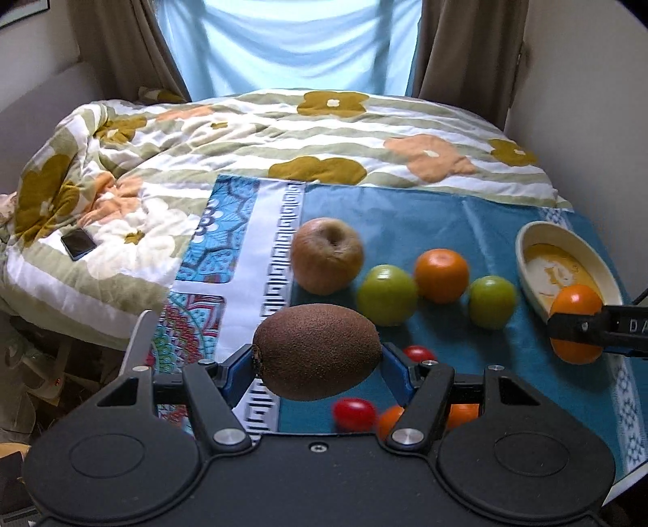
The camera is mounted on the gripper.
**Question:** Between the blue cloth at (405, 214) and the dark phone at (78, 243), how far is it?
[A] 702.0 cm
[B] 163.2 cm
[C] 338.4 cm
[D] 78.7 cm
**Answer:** [D] 78.7 cm

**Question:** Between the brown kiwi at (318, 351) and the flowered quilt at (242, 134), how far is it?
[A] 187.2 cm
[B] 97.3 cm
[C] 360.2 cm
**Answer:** [B] 97.3 cm

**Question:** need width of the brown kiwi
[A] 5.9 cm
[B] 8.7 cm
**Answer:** [A] 5.9 cm

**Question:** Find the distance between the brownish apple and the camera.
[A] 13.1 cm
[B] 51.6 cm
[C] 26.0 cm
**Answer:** [C] 26.0 cm

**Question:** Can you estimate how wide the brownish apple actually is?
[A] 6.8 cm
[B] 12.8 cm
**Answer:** [A] 6.8 cm

